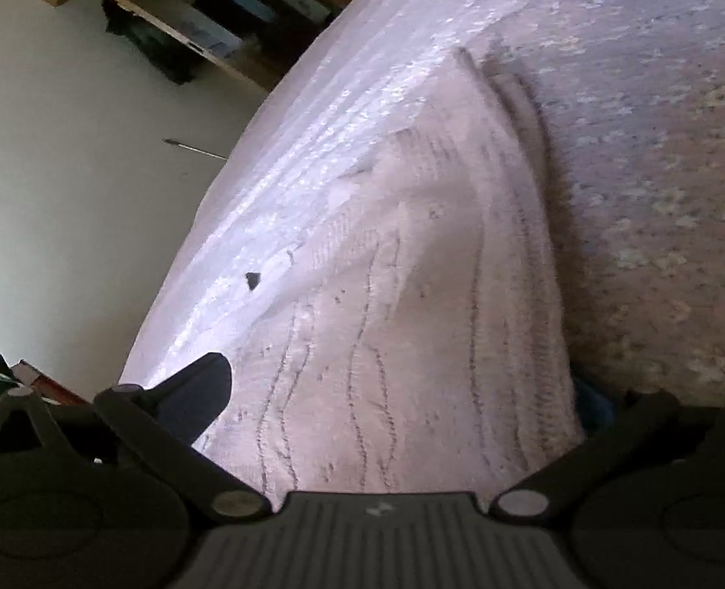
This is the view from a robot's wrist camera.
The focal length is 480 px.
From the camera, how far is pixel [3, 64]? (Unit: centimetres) I'd say 201 centimetres.
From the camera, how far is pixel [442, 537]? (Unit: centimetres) I'd say 5 centimetres.
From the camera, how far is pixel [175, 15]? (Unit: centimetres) I'd say 265 centimetres.
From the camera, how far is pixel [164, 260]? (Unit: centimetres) I'd say 233 centimetres.
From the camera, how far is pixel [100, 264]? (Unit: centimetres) I'd say 208 centimetres.
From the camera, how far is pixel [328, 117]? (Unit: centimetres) I'd say 59 centimetres.
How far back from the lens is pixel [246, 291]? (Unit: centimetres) Somewhere near 48 centimetres.
